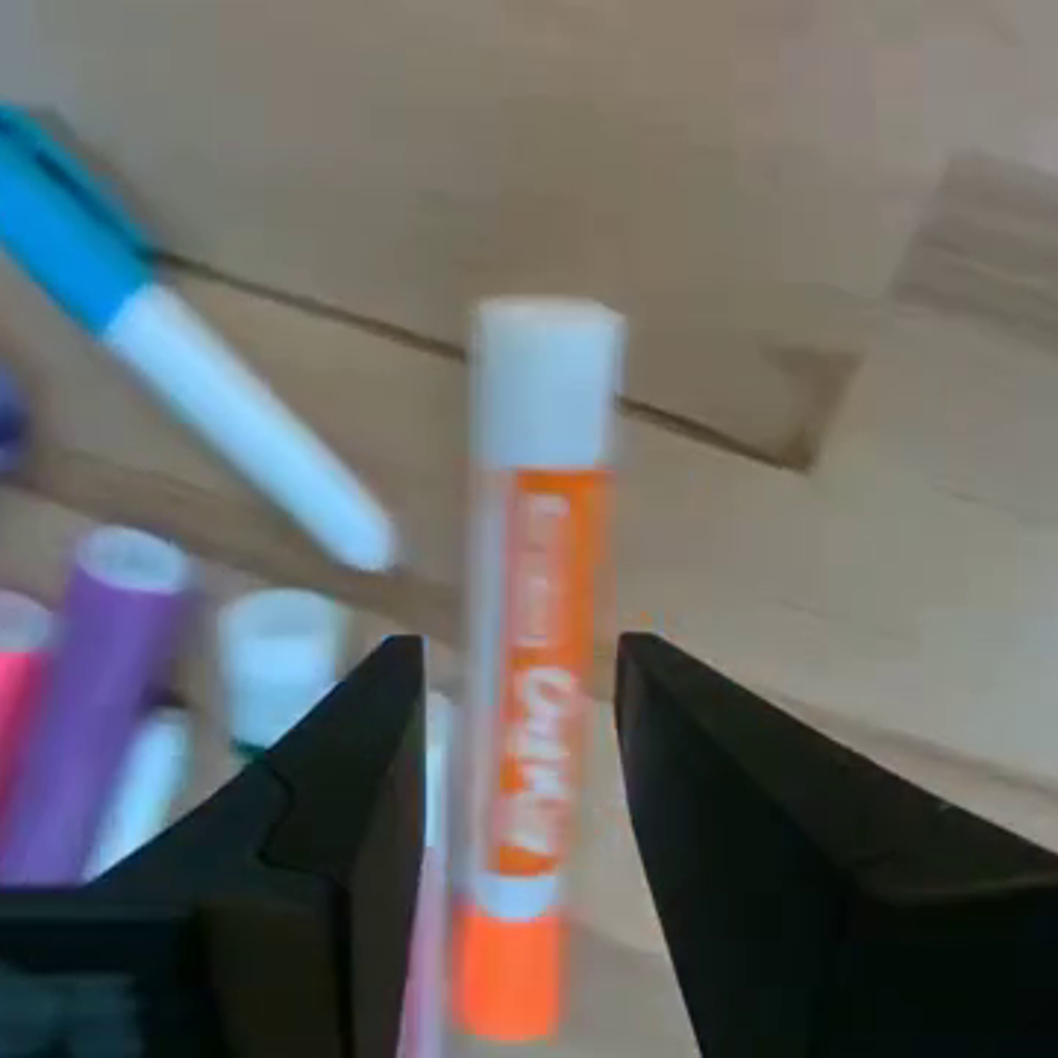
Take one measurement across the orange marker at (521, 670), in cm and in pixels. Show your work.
True size ≈ 1.8 cm
Opposite edges: (468, 669), (591, 673)
Apparent size = √((591 - 468)² + (673 - 669)²) = 123 px
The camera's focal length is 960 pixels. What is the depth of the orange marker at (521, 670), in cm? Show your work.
Depth = focal length × true size / apparent size = 960 × 1.8 / 123 = 14.0 cm
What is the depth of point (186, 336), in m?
0.133
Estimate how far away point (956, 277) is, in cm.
11.6
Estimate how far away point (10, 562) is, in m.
0.164
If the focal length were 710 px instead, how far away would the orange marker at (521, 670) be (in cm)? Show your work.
Depth = focal length × true size / apparent size = 710 × 1.8 / 123 = 10.4 cm
